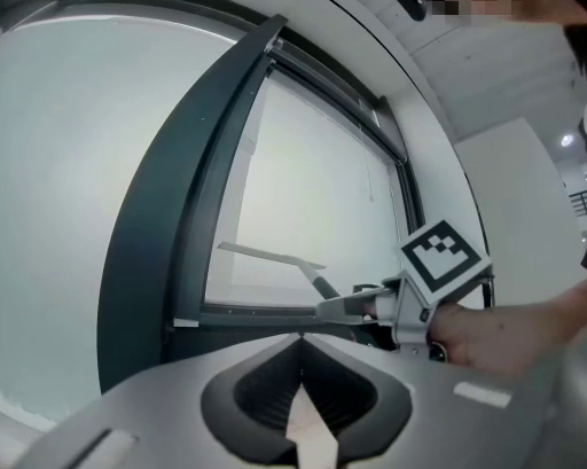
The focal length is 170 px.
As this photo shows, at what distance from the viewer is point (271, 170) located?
0.423 m

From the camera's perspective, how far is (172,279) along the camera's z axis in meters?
0.179

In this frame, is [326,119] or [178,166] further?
[326,119]

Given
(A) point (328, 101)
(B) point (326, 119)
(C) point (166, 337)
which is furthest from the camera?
(B) point (326, 119)

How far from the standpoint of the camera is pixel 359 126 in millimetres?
655

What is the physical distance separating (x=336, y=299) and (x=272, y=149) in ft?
1.352

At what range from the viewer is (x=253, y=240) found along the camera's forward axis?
1.141 feet

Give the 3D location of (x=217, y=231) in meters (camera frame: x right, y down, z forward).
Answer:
(-0.141, -0.008, 0.310)

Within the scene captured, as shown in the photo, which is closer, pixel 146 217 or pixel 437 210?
pixel 146 217

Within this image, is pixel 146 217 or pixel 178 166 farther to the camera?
pixel 178 166

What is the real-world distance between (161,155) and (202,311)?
0.208m

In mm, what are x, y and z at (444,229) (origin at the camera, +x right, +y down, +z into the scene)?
(131, -7, 122)

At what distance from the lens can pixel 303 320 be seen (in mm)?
276

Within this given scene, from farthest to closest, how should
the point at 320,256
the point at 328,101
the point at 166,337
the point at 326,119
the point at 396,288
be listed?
the point at 326,119
the point at 328,101
the point at 320,256
the point at 166,337
the point at 396,288

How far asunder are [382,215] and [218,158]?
2.159ft

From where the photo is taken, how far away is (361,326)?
0.518 ft

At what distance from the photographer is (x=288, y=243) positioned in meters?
0.391

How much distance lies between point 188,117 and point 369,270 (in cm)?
60.0

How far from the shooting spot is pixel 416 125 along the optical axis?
0.834 metres

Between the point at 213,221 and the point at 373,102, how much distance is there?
59.53 inches

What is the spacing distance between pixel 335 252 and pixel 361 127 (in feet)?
1.888

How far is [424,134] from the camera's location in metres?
0.781

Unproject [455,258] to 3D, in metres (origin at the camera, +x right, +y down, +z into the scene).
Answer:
(0.128, 0.016, 0.105)
